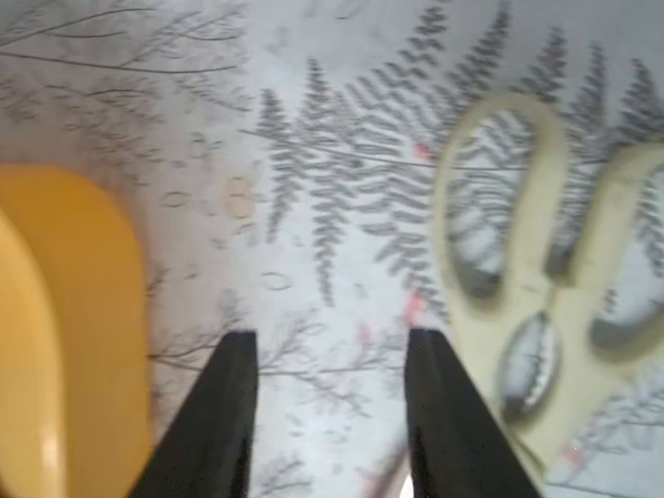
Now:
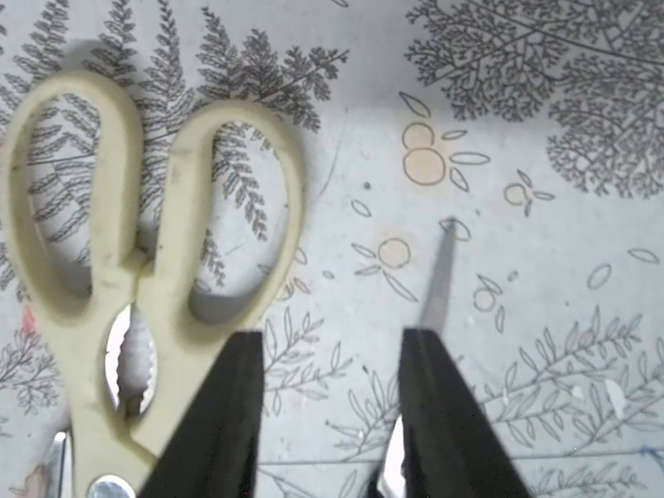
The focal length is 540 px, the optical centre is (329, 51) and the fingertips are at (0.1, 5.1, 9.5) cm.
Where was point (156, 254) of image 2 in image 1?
[578, 270]
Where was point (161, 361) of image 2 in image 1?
[559, 372]
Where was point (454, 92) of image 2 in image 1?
out of view
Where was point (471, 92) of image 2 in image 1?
out of view
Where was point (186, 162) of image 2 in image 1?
[628, 192]
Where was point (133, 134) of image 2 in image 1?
[565, 159]
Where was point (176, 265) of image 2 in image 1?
[599, 284]
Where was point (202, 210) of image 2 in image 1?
[622, 238]
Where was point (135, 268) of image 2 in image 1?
[554, 279]
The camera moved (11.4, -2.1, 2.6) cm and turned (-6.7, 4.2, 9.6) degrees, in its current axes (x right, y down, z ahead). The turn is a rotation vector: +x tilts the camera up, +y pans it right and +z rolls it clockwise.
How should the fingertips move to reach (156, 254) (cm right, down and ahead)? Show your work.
Match in image 1: (578, 270)
Lens distortion: small
Without the rotation = (578, 270) rotated by (6.7, -4.2, -9.6) degrees = (550, 156)
Parallax in x = 550 - 156 = 394 px
Pixels from centre = 550 - 329 = 221 px
Depth = (focal length · move right - pixels from centre · move ahead) / parallax = (540 · 11.4 - 221 · 2.6) / 394 = (6156 - 574.6) / 394 = 5581.4 / 394 = 14.2 cm
Right of the camera ≈ -4.6 cm
Down from the camera ≈ 5.0 cm
From the fingertips = (right, down, depth) - fingertips = (-4.6, 5.0, 14.2) - (0.1, 5.1, 9.5) = (-4.7, -0.1, 4.7) cm
Is that point where the fingertips would close? no
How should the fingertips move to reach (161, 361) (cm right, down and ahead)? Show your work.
Match in image 1: (559, 372)
Lens distortion: small
Without the rotation = (559, 372) rotated by (6.7, -4.2, -9.6) degrees = (543, 249)
Parallax in x = 543 - 161 = 382 px
Pixels from centre = 543 - 329 = 214 px
Depth = (focal length · move right - pixels from centre · move ahead) / parallax = (540 · 11.4 - 214 · 2.6) / 382 = (6156 - 556.4) / 382 = 5599.6 / 382 = 14.7 cm
Right of the camera ≈ -4.6 cm
Down from the camera ≈ 7.9 cm
From the fingertips = (right, down, depth) - fingertips = (-4.6, 7.9, 14.7) - (0.1, 5.1, 9.5) = (-4.7, 2.8, 5.2) cm
Is that point where the fingertips would close? no
